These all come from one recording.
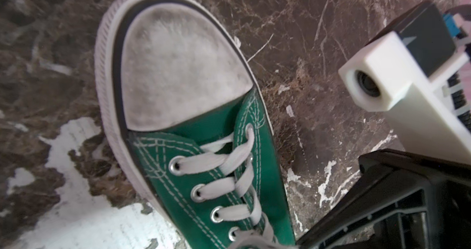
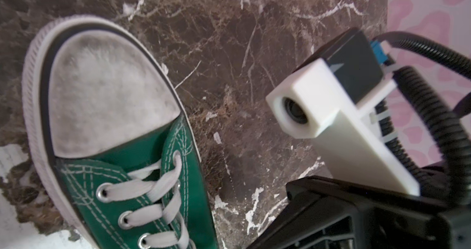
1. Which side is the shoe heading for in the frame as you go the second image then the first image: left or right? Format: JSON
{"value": "right"}
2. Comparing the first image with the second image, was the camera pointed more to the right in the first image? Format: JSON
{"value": "no"}
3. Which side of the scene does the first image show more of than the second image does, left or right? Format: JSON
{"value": "left"}
